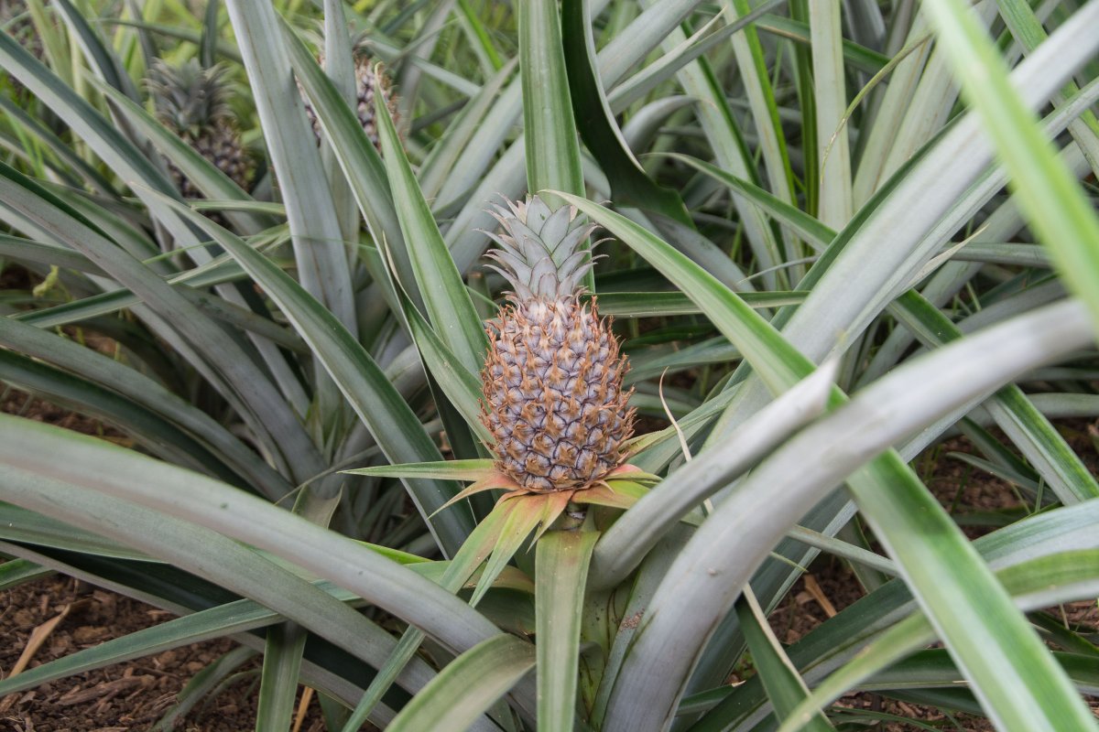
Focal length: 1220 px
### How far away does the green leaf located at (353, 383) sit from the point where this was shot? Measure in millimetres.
977mm.

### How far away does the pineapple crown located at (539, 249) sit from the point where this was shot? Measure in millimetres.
897mm.

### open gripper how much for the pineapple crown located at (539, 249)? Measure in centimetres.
8cm.

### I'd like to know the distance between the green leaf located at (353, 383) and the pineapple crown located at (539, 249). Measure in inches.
8in.

